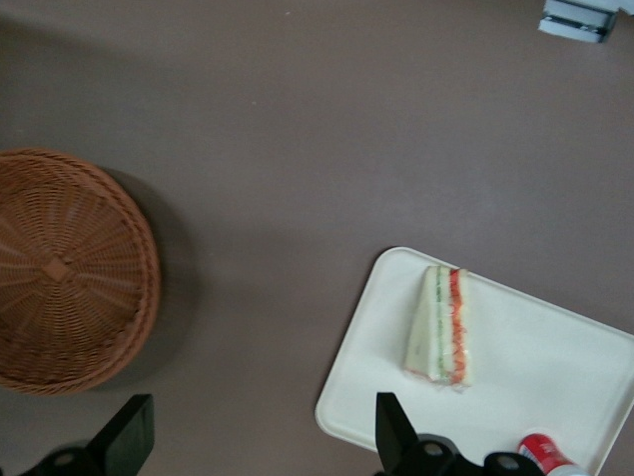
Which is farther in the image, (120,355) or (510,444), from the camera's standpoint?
(510,444)

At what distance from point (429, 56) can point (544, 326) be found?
1.197 ft

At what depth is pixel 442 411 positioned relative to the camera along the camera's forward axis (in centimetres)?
49.9

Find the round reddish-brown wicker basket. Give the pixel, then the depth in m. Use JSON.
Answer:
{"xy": [62, 269], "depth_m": 0.482}

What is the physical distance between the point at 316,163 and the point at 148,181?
0.21 m

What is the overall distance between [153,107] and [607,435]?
28.11 inches

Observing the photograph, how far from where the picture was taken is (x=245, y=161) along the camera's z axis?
0.48m

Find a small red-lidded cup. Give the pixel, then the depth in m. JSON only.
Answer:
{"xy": [543, 454], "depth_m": 0.467}

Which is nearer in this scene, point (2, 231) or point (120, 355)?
point (120, 355)

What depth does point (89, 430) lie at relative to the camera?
52.2 centimetres

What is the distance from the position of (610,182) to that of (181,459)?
0.66 metres

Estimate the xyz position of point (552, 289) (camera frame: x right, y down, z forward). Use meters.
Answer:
(0.297, 0.065, 0.483)

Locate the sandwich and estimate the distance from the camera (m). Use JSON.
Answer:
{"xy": [440, 326], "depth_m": 0.437}

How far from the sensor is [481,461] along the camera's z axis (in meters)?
0.50

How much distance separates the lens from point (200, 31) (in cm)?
47.2

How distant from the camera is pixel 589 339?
0.49 meters

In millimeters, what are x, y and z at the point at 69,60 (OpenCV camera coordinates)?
(-306, -219, 481)

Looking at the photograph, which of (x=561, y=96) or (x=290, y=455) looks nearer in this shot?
(x=561, y=96)

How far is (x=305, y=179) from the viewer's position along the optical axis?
483 millimetres

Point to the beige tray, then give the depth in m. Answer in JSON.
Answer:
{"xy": [556, 368], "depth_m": 0.490}

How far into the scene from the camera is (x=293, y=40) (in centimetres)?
46.9
